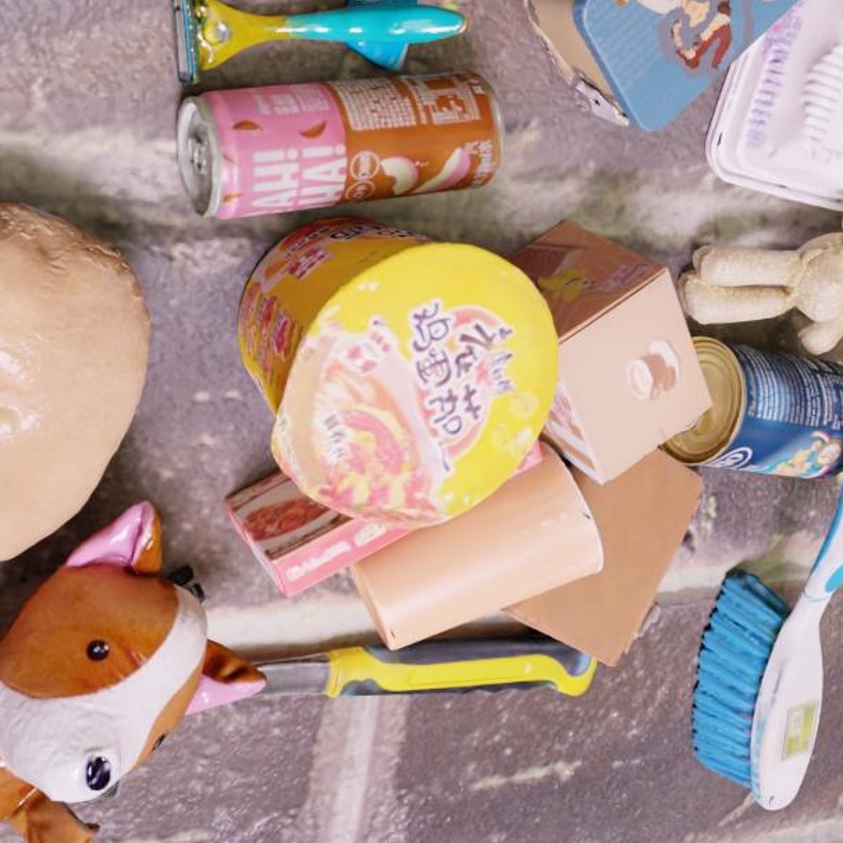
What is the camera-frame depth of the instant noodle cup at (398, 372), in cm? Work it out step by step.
Opposite edges: (241, 358), (559, 358)
True size across the view ≈ 15.3 cm
Apparent size = 559 - 241 = 318 px
Focal length ≈ 1280 px
Distance = focal length * true size / apparent size = 1280 * 15.3 / 318 = 61.6 cm
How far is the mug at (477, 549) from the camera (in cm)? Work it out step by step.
Opposite edges: (369, 612), (587, 503)
True size across the view ≈ 13.1 cm
Apparent size = sqrt((587 - 369)^2 + (612 - 503)^2) = 244 px
Distance = focal length * true size / apparent size = 1280 * 13.1 / 244 = 68.7 cm
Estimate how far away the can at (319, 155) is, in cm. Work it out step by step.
Opposite edges: (179, 159), (501, 120)
True size across the view ≈ 15.2 cm
Apparent size = sqrt((501 - 179)^2 + (159 - 120)^2) = 324 px
Distance = focal length * true size / apparent size = 1280 * 15.2 / 324 = 60.0 cm
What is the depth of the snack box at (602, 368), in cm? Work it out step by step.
Opposite edges: (558, 224), (636, 463)
True size across the view ≈ 13.4 cm
Apparent size = sqrt((636 - 558)^2 + (463 - 224)^2) = 251 px
Distance = focal length * true size / apparent size = 1280 * 13.4 / 251 = 68.3 cm
